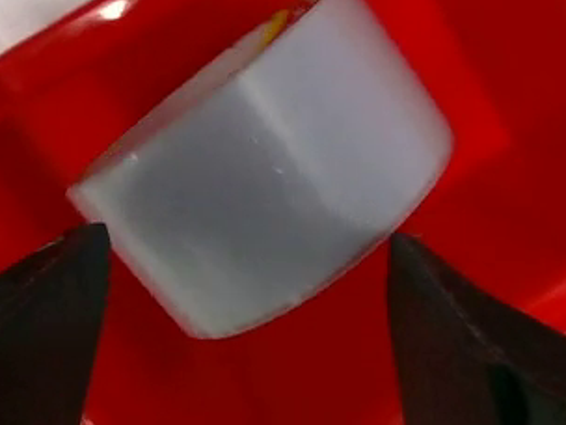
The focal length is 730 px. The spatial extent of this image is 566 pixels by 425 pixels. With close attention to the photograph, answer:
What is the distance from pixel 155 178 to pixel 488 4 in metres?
0.10

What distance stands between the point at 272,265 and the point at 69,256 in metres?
0.05

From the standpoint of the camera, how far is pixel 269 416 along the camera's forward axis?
0.640 ft

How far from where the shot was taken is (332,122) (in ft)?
0.47

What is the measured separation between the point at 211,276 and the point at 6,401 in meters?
0.07

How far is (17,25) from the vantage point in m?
0.20

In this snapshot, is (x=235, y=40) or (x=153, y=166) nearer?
(x=153, y=166)

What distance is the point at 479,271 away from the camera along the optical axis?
195 millimetres

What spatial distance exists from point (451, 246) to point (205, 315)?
0.282 ft

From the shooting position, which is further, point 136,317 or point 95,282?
point 136,317

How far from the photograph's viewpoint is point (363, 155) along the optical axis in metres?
0.15

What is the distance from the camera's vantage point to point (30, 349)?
0.10m

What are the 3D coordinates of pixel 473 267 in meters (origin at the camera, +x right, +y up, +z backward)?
(0.051, -0.015, -0.199)

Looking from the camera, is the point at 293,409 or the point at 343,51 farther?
the point at 293,409

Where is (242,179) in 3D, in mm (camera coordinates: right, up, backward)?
(-8, 7, -147)

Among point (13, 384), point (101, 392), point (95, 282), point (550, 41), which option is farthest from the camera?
point (101, 392)

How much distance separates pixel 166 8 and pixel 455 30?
0.11 metres

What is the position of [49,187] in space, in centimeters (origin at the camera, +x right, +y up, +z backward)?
(-6.9, 0.8, -21.6)

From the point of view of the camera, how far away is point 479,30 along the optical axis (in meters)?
0.21

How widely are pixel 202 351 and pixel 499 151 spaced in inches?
4.56

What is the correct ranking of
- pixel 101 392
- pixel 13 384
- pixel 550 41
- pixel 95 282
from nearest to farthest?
pixel 13 384
pixel 95 282
pixel 550 41
pixel 101 392

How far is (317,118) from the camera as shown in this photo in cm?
14.4

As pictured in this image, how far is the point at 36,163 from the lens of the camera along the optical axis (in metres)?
0.21
